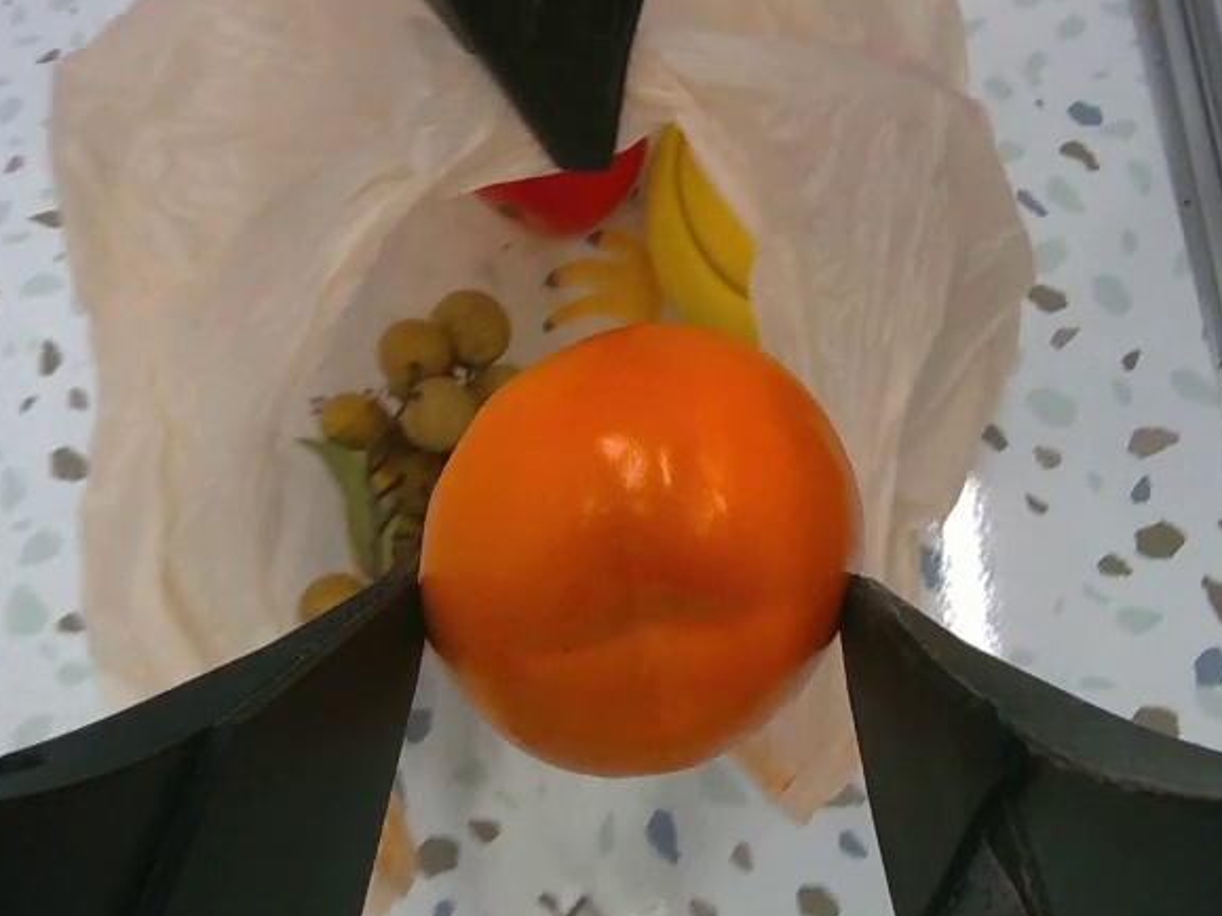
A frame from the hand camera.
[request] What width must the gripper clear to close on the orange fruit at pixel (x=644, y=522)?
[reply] About 7.5 cm.
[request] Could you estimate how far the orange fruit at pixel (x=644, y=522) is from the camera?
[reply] About 11.9 cm.
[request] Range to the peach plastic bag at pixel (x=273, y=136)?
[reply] About 23.8 cm.
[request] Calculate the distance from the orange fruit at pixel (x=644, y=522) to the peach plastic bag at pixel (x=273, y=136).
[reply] About 19.4 cm.
